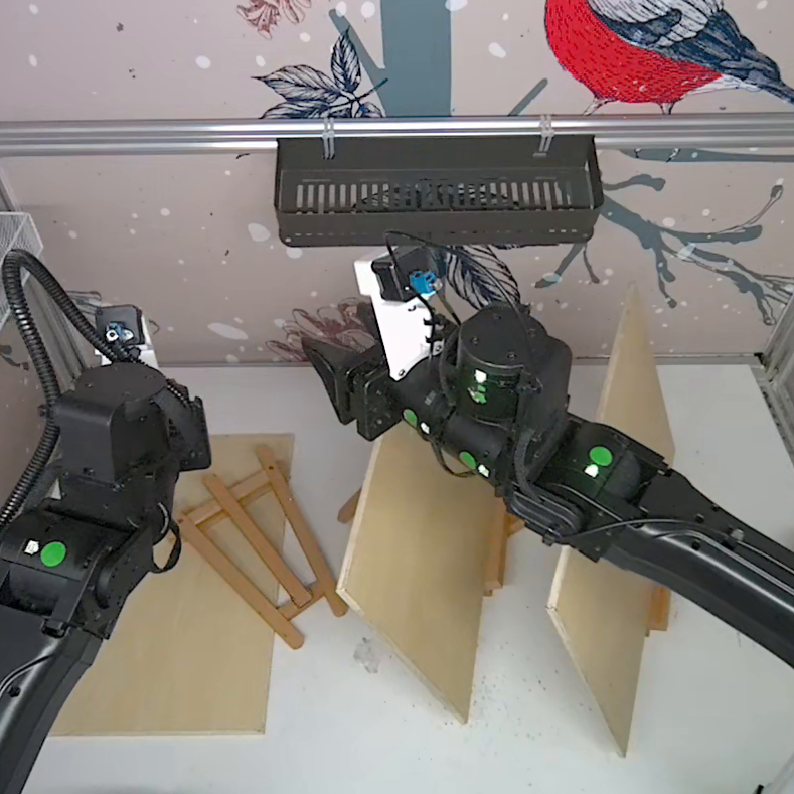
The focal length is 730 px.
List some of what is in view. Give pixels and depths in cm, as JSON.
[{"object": "black hanging basket", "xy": [324, 196], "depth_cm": 94.9}]
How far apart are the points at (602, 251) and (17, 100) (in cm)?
83.0
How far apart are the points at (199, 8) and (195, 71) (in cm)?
7.3
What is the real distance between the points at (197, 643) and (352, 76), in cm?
74.0
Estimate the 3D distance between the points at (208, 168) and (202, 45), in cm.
16.0
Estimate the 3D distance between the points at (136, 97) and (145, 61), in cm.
4.4
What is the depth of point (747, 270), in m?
1.141
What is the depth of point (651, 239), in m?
1.099
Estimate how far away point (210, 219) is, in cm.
107.2
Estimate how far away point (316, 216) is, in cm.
93.8
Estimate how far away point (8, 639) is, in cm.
42.7
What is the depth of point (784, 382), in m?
1.262
